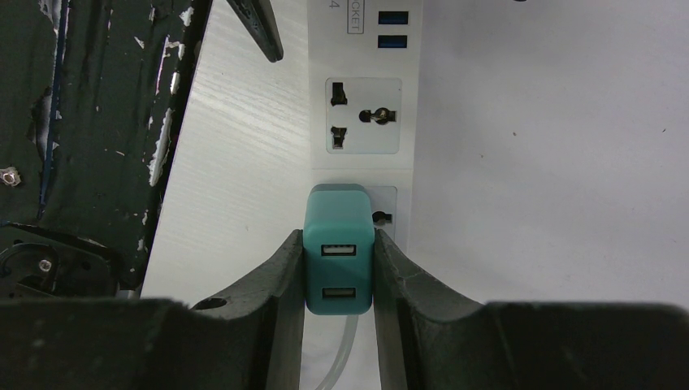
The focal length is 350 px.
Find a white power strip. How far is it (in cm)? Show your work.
Pixel: (365, 32)
Opposite edges: (310, 124), (415, 124)
Apparent size = 415 - 310 = 105 px
Real size: about 4.7 cm
Depth = focal length * real size / apparent size = 350 * 4.7 / 105 = 15.7 cm
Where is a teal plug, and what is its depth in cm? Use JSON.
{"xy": [338, 223], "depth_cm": 12.4}
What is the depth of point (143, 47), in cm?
18.1
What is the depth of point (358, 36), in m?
0.148
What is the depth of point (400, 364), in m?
0.065
